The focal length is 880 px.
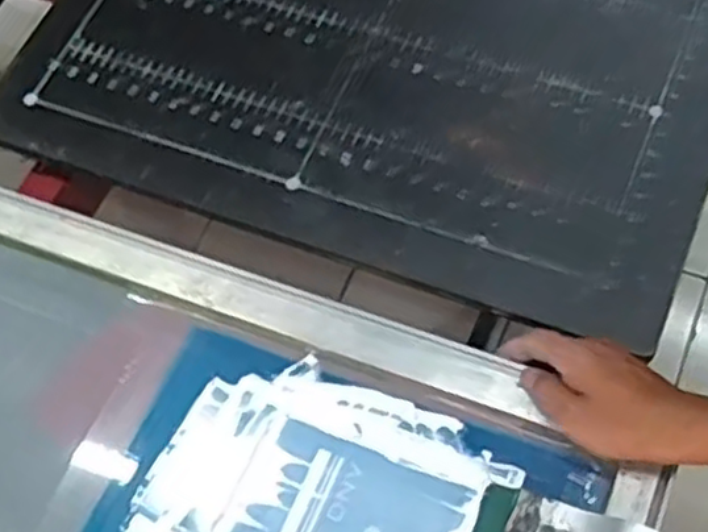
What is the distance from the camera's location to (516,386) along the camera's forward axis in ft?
1.903

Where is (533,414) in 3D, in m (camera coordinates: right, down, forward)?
(0.119, 0.098, 0.571)

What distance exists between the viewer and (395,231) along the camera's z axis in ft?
2.216

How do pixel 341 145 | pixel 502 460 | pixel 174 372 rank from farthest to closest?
1. pixel 341 145
2. pixel 174 372
3. pixel 502 460

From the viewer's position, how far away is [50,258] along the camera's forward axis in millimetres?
694

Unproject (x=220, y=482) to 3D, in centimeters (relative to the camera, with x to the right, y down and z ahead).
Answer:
(-9.0, 14.9, 61.5)

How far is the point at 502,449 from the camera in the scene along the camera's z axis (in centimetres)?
58.6

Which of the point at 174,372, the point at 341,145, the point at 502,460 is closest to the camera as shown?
the point at 502,460

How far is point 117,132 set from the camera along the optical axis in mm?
762

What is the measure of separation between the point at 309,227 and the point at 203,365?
0.133 m

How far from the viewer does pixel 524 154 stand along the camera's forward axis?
0.686m

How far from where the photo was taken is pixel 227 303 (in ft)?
2.116

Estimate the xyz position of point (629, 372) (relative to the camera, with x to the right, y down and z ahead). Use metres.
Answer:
(0.169, 0.065, 0.521)

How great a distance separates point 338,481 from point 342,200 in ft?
0.721

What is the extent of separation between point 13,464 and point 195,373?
13.2 centimetres

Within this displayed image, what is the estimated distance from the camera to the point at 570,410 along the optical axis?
525 millimetres

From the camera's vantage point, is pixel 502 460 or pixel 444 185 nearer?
pixel 502 460

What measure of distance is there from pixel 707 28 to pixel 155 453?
54.3 cm

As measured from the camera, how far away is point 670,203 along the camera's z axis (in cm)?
64.1

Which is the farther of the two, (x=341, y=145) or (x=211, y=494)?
(x=341, y=145)

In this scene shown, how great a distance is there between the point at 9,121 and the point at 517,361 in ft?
1.562

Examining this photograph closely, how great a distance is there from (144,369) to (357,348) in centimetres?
15.7

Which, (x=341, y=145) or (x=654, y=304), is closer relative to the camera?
(x=654, y=304)
